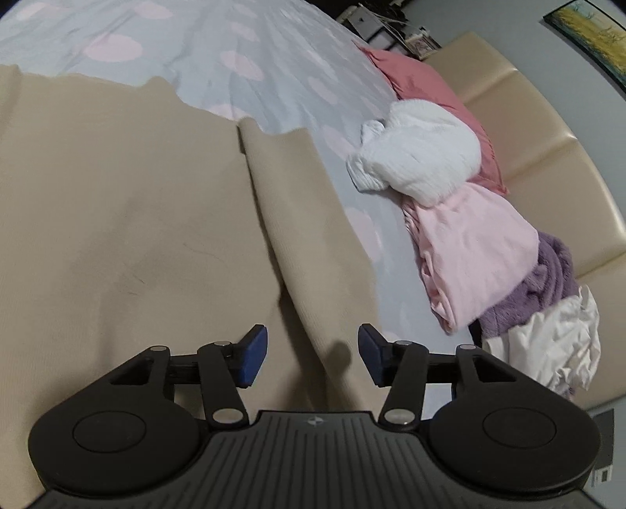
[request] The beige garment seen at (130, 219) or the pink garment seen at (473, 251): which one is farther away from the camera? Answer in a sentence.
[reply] In this photo, of the beige garment seen at (130, 219) and the pink garment seen at (473, 251), the more distant one is the pink garment.
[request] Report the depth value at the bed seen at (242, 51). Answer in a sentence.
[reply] The photo places the bed seen at (242, 51) at a depth of 31.1 cm.
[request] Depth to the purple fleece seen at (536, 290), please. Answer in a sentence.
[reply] The camera sees the purple fleece seen at (536, 290) at a depth of 42.4 cm.
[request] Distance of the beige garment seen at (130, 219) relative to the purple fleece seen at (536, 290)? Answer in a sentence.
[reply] The beige garment seen at (130, 219) lies at a distance from the purple fleece seen at (536, 290) of about 60.4 cm.
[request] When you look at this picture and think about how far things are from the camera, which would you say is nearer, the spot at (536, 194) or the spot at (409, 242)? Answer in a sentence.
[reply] The spot at (536, 194) and the spot at (409, 242) differ in depth, and the closer of them is the spot at (409, 242).
